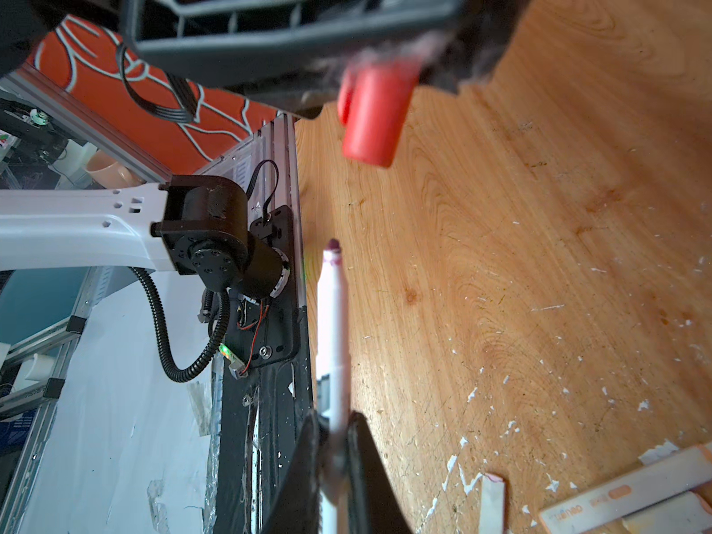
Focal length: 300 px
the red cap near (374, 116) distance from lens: 2.2 inches
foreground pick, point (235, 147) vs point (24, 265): Point (24, 265)
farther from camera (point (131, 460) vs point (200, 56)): Point (131, 460)
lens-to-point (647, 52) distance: 11.2 inches
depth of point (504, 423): 8.8 inches
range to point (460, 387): 9.6 inches
